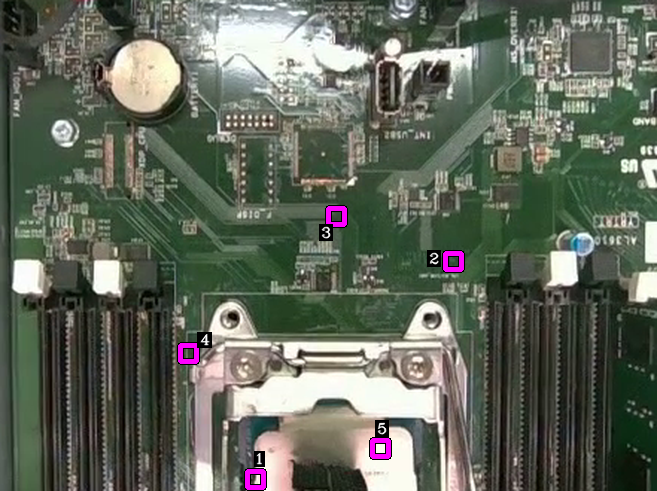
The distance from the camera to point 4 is 16.4 cm.
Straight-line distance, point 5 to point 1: 3.5 cm.
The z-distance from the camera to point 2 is 16.8 cm.
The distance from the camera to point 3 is 16.7 cm.
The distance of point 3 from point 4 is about 5.7 cm.
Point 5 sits 15.8 cm from the camera.
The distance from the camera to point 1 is 15.7 cm.
